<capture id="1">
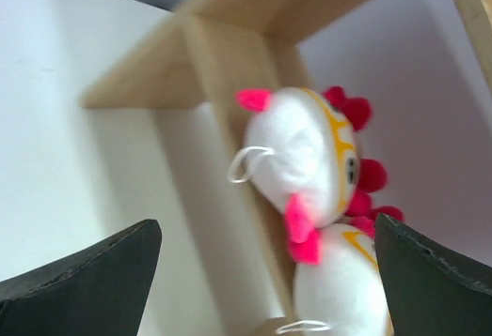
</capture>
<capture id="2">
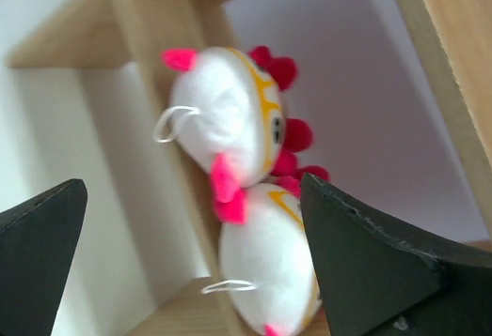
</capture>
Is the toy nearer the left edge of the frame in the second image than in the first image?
Yes
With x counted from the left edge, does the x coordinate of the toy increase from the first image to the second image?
No
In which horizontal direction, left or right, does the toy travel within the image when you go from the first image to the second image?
Left
